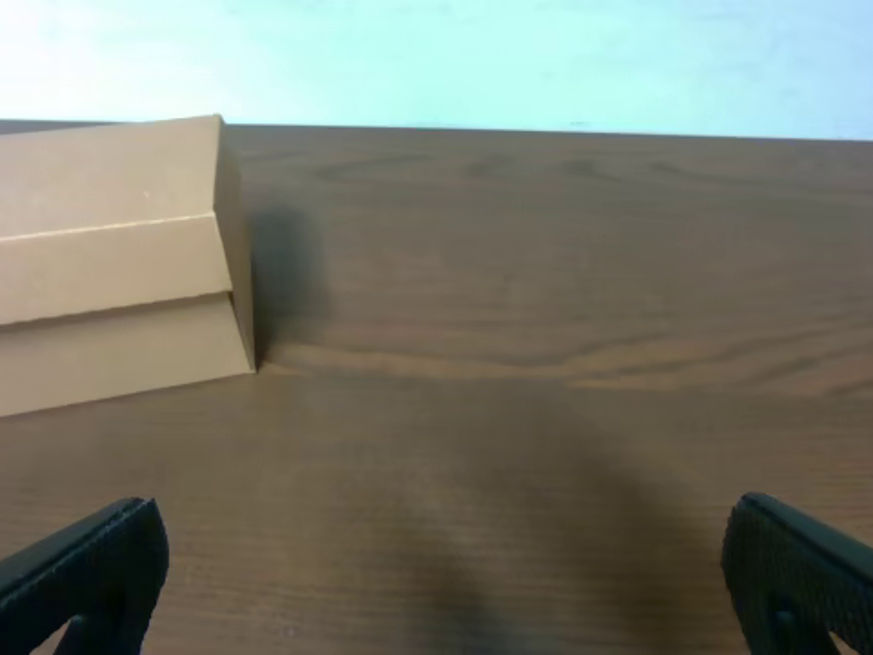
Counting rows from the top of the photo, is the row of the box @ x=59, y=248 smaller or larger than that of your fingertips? smaller
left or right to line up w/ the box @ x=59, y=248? left
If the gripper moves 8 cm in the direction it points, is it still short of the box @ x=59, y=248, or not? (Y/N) Y
